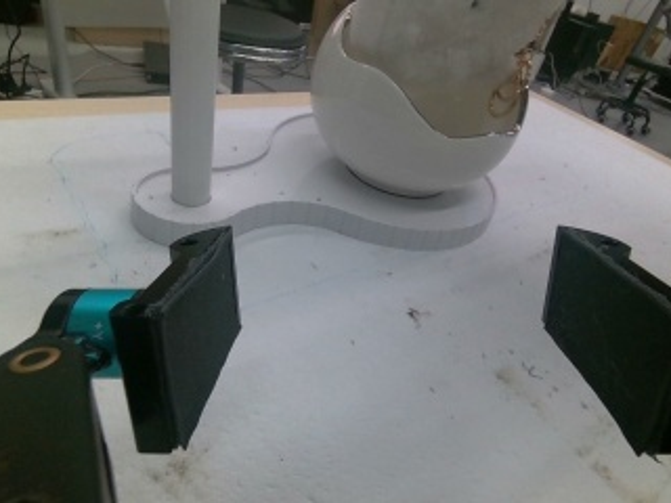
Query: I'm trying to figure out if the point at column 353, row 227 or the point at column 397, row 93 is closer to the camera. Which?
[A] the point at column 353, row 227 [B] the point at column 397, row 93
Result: B
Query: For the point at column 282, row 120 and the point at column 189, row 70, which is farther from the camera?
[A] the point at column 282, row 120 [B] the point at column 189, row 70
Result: A
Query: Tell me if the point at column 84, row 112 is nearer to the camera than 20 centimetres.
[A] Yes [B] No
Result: B
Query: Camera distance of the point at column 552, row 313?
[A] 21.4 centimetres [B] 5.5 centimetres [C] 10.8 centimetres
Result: C
